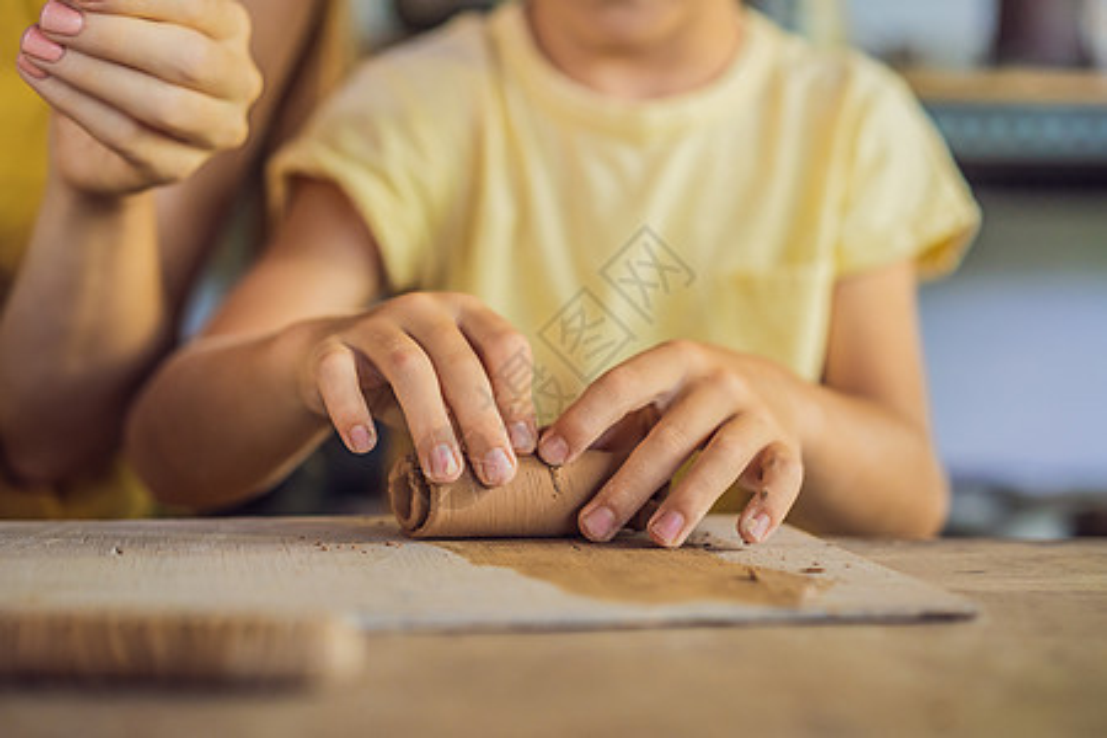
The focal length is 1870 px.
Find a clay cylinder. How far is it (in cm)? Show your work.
Position in the image: (498, 505)
Opposite edges: (392, 510), (613, 473)
Size in pixels = sqrt((613 - 392)**2 + (510 - 473)**2) = 224 px
True size ~ 8.0 cm
Depth = focal length * true size / size in pixels = 1870 * 8.0 / 224 = 66.8 cm
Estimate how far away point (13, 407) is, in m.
0.881
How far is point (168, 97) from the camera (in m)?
0.699
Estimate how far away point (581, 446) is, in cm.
66.8
